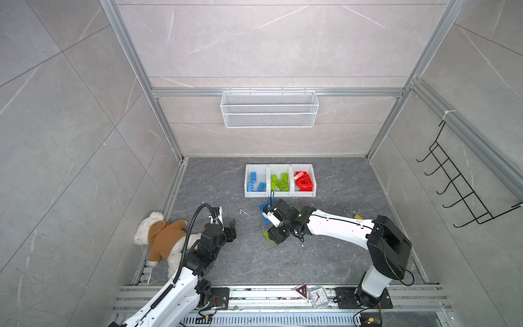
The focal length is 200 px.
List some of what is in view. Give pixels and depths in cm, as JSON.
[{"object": "white wire mesh basket", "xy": [299, 112], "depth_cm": 90.0}]
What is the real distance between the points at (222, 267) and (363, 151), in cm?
105.4
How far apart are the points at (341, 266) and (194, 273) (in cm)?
59.2
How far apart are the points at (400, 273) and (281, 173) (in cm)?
75.7
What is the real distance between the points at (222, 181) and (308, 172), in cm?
49.0
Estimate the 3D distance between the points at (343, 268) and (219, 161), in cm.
85.8
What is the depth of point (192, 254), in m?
0.636
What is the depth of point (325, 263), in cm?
83.5
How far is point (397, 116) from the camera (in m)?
1.021
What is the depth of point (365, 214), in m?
0.982
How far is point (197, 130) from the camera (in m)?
1.121
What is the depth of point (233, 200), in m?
1.035
